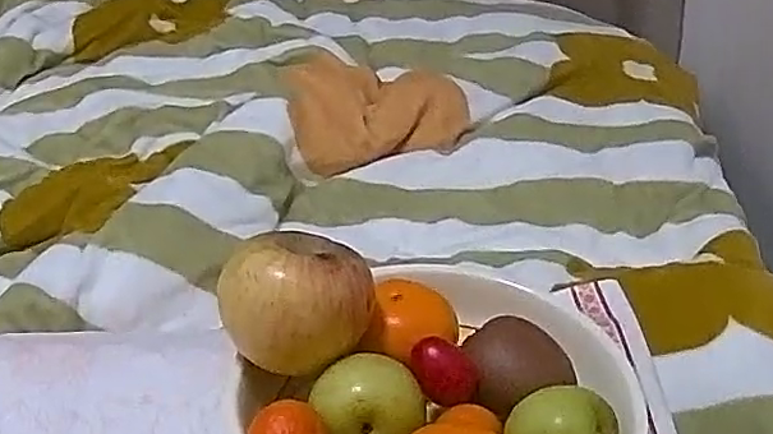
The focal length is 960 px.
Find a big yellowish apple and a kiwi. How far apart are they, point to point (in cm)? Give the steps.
Big yellowish apple: at (295, 301), depth ~ 43.1 cm
Kiwi: at (519, 365), depth ~ 46.2 cm
Difference in the image plane ~ 11.2 cm
Depth difference = 46.2 - 43.1 = 3.1 cm
Straight-line distance = sqrt(difference in the image plane**2 + depth difference**2) = sqrt(11.2**2 + 3.1**2) = 11.6 cm
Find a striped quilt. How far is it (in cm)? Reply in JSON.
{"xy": [24, 148], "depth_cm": 107.8}
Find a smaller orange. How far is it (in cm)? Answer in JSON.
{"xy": [414, 317], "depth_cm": 47.9}
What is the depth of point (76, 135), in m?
1.07
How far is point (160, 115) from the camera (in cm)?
108.7
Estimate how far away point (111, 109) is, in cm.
110.7
